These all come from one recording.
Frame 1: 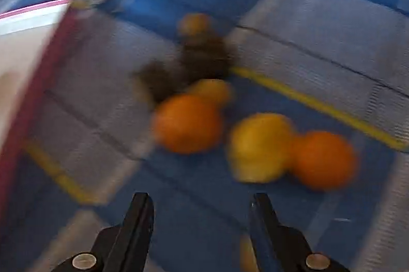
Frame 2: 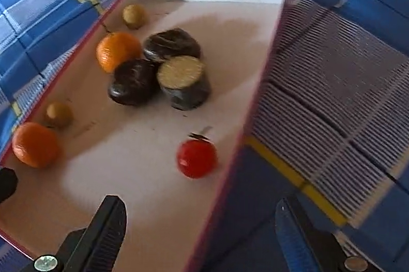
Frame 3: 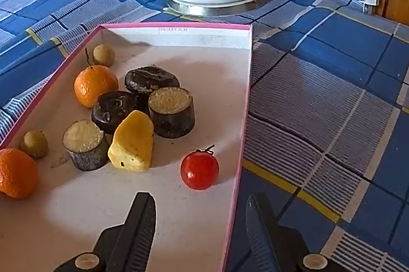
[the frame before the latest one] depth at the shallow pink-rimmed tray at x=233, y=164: 18 centimetres.
